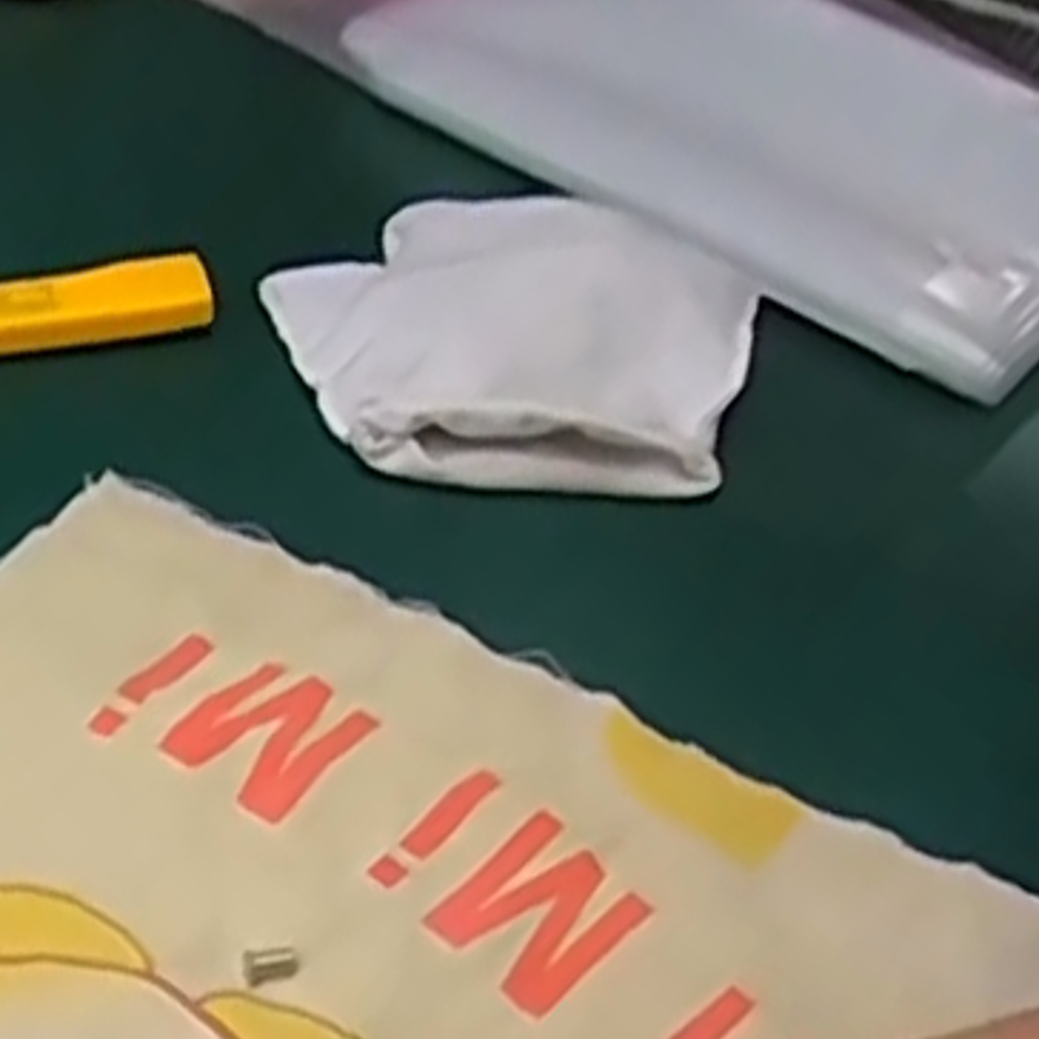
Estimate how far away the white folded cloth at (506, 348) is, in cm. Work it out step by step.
Opposite edges: (258, 295), (755, 323)
True size: about 12.1 cm
Size in the image = sqrt((755 - 258)^2 + (323 - 295)^2) = 498 px
Focal length: about 1760 px
Depth = focal length * true size / size in the image = 1760 * 12.1 / 498 = 42.8 cm
